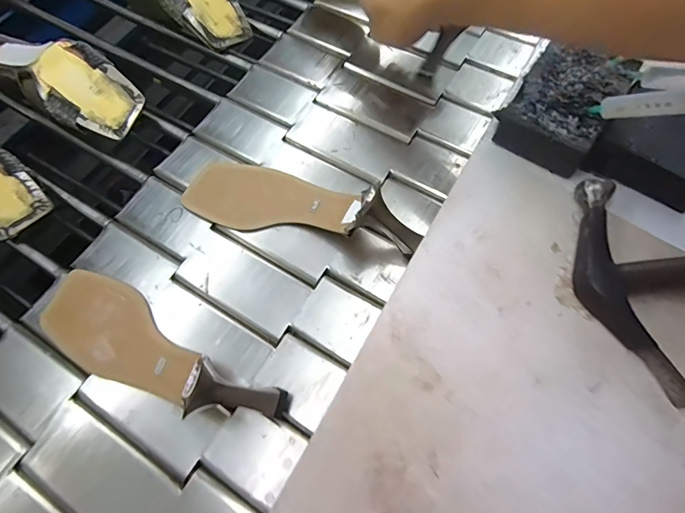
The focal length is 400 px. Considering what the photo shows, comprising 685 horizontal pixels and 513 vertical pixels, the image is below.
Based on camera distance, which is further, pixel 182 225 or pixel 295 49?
pixel 295 49

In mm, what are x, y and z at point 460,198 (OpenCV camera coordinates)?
(101, -50, 345)

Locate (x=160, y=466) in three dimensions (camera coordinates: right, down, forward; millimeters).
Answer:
(-146, 168, 323)

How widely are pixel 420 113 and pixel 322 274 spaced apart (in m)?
0.227

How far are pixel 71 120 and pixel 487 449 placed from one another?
0.487 meters

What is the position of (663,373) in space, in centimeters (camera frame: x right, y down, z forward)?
(22.2, 8.1, 27.7)

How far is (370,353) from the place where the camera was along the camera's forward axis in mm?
297

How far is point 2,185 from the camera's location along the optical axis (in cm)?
39.8

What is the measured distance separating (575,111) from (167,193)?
39.7 centimetres

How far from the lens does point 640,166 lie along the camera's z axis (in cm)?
32.2

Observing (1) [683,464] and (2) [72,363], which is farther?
(2) [72,363]

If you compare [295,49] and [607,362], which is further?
[295,49]

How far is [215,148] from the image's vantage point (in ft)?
1.477

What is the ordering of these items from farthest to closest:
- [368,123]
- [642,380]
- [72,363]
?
[368,123] > [72,363] > [642,380]

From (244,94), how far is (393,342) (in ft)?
1.148

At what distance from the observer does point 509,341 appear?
29.9cm

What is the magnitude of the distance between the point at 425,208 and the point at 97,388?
34.5cm

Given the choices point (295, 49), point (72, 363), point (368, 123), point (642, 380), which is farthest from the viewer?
point (295, 49)

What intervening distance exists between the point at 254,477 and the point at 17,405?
221 mm

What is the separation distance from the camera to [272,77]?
0.489m

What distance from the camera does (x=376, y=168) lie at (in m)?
0.432

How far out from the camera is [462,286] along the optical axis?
1.034ft

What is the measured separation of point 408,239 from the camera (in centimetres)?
36.6
